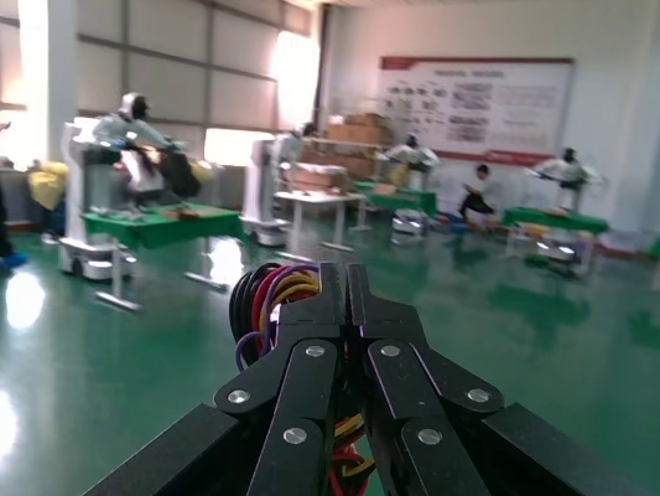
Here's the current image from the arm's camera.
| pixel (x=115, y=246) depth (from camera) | 440.7 cm |
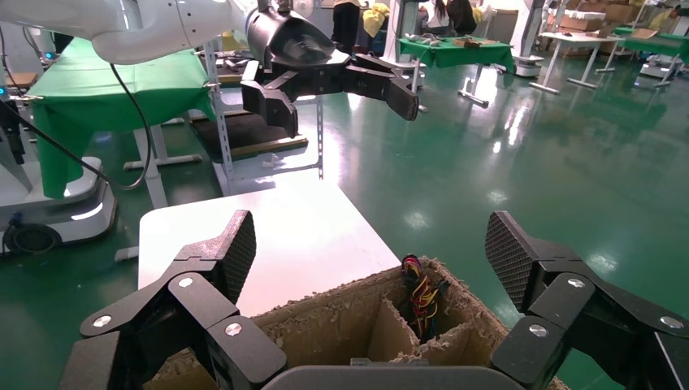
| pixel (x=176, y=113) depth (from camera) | 137.6 cm |
